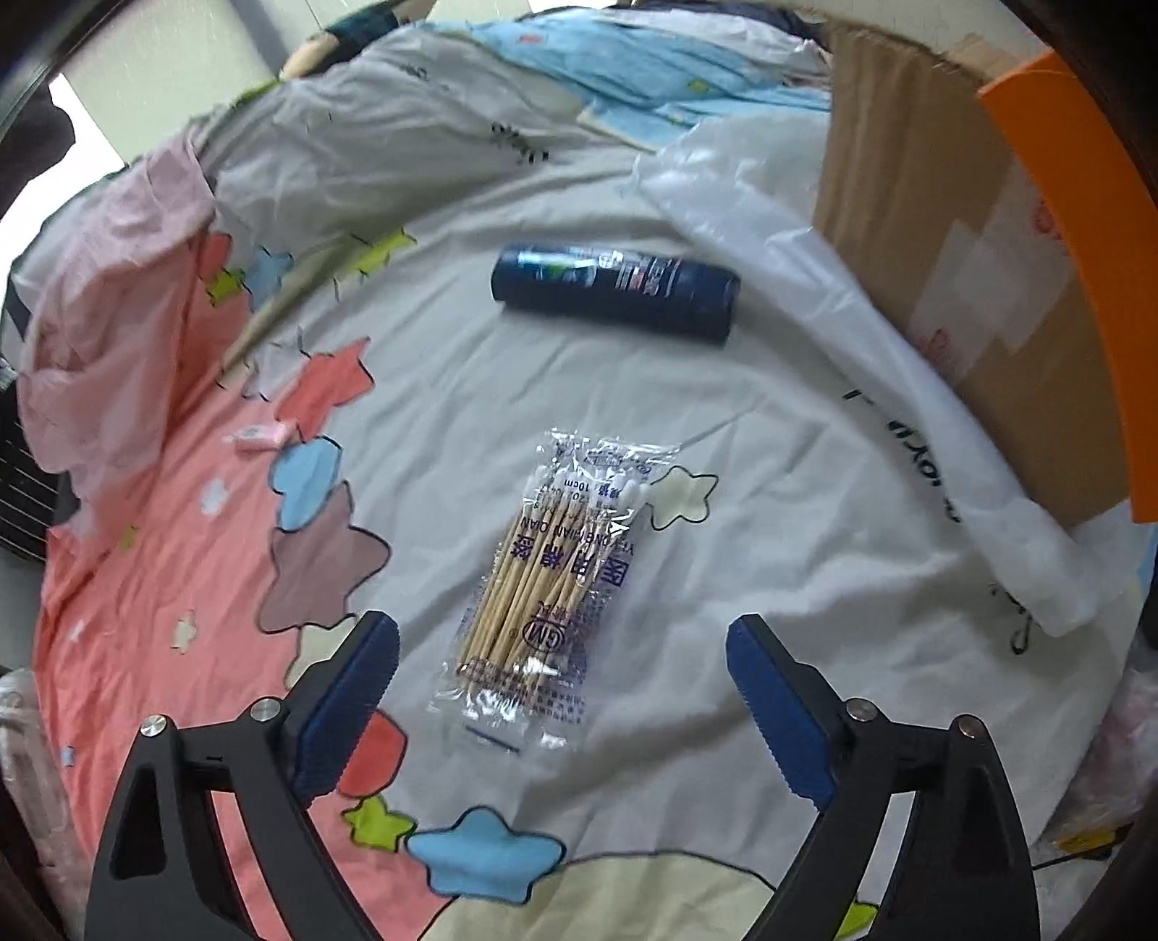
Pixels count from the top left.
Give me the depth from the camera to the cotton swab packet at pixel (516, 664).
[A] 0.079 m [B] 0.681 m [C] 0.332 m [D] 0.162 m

[D]

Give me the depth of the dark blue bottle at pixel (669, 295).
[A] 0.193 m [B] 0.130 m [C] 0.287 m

[A]

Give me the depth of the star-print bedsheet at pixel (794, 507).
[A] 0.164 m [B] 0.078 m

[A]

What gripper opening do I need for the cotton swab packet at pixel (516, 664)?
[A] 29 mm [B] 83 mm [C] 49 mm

[C]

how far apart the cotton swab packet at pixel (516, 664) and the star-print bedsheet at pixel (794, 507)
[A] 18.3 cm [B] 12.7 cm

[B]

